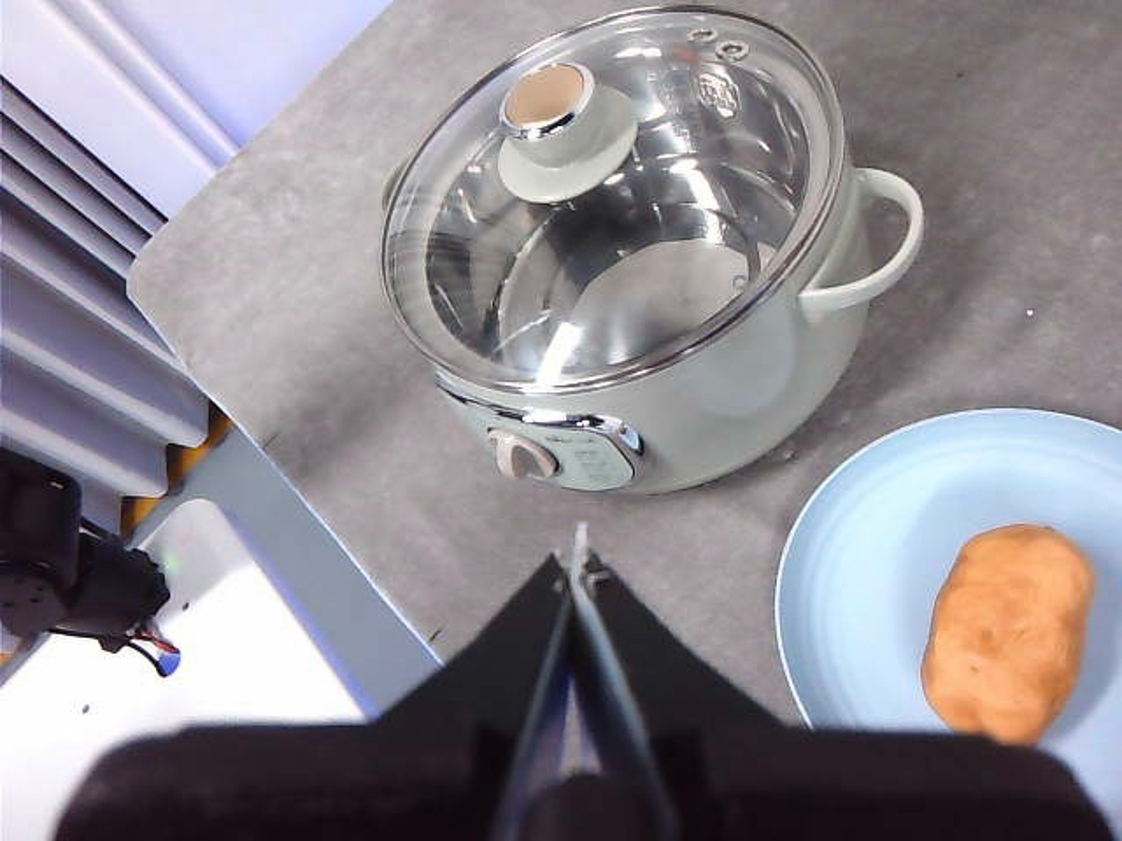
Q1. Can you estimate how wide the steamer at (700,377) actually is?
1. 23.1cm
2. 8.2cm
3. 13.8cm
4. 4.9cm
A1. 1

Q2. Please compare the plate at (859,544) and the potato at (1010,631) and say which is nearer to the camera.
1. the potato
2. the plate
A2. 1

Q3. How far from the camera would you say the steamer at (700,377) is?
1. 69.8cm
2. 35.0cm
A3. 2

